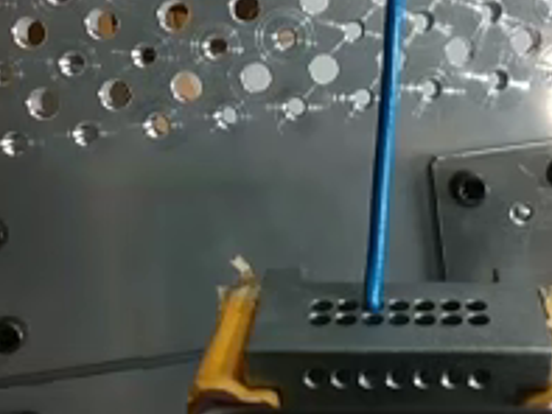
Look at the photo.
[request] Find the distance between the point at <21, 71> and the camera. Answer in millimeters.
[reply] about 248 mm
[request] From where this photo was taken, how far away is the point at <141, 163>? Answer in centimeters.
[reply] about 25.0 cm
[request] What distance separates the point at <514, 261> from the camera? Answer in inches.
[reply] about 9.6 in
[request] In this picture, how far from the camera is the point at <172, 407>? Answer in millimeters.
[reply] about 262 mm
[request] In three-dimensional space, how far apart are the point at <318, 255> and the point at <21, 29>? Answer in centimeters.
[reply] about 10.6 cm
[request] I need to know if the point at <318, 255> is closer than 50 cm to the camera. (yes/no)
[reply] yes
